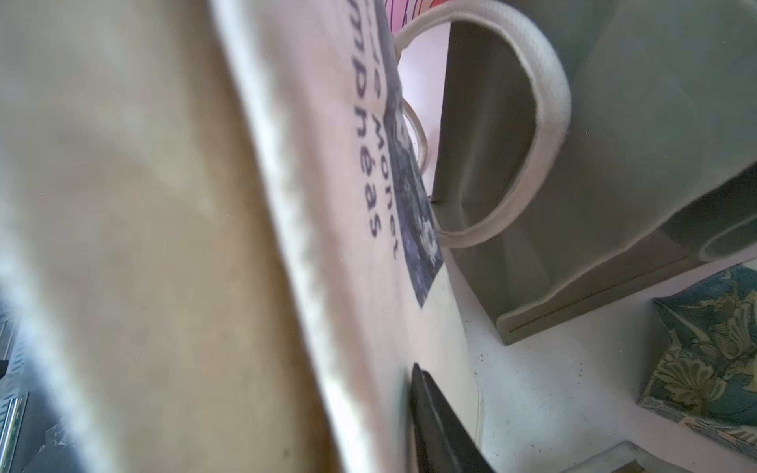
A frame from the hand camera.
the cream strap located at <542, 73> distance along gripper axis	9 centimeters
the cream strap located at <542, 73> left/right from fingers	9 centimeters to the right
